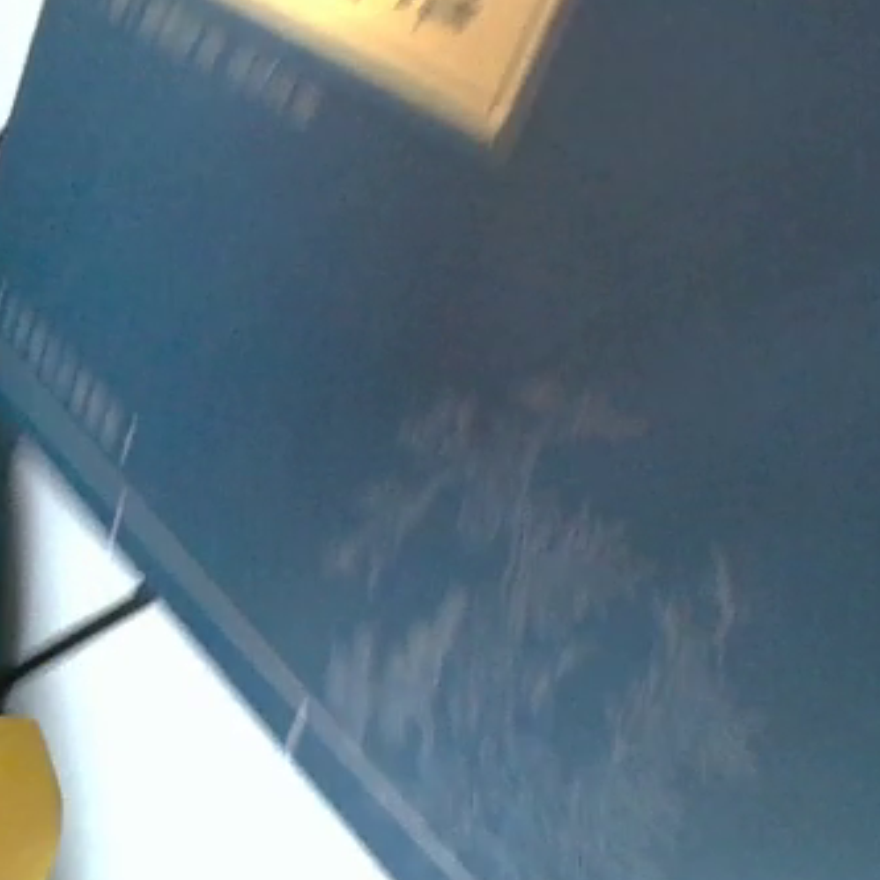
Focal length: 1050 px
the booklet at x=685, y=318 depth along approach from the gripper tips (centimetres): 3.2
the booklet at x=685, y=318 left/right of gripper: right
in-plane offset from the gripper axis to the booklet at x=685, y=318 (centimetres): 1.5 right, 3.0 up
